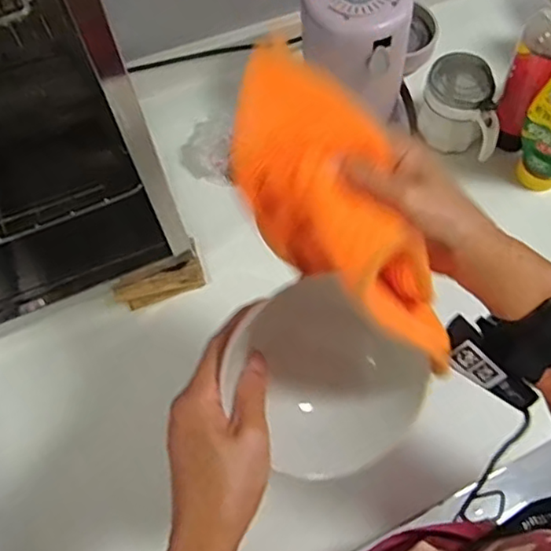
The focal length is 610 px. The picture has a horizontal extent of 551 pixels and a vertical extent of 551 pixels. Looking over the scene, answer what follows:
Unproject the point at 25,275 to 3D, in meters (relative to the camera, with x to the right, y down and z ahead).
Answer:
(-0.288, -0.003, 0.755)

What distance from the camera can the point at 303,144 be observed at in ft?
1.13

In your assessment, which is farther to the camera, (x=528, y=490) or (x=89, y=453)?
(x=528, y=490)

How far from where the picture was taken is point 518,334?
37.4cm

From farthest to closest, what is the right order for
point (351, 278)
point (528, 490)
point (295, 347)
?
1. point (528, 490)
2. point (295, 347)
3. point (351, 278)

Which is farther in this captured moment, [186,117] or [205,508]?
[186,117]

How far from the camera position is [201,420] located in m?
0.36

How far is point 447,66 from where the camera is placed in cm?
69.4

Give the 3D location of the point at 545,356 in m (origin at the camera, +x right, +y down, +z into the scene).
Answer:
(0.162, 0.049, 0.358)

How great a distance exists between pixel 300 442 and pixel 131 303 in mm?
326

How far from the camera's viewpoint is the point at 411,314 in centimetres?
35.6

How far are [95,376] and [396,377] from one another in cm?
36.0

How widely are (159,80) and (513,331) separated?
1.945 feet

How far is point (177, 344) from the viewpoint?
675 millimetres

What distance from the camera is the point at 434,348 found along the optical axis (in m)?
0.36

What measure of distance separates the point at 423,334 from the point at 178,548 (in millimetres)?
174

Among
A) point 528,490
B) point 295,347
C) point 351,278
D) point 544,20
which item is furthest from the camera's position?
point 528,490

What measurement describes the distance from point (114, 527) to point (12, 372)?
17.6 centimetres

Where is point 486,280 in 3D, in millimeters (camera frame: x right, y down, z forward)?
(129, 3, 363)

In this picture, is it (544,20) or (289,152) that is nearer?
(289,152)

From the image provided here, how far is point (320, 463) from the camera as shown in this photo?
0.42 m

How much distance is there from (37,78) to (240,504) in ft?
1.75

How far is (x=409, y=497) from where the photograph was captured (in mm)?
573
